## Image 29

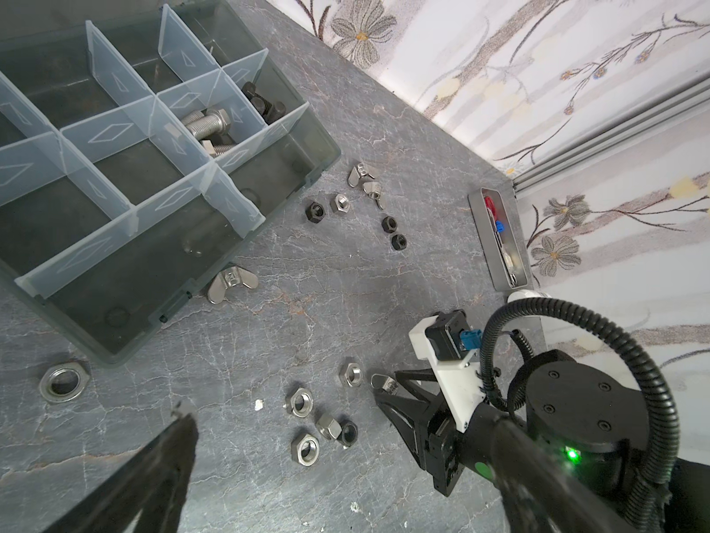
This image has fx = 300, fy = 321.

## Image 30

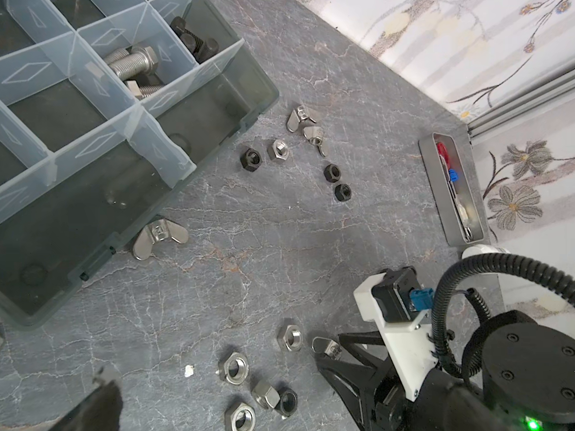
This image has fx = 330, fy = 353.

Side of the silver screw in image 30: left.
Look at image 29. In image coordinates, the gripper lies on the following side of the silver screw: right.
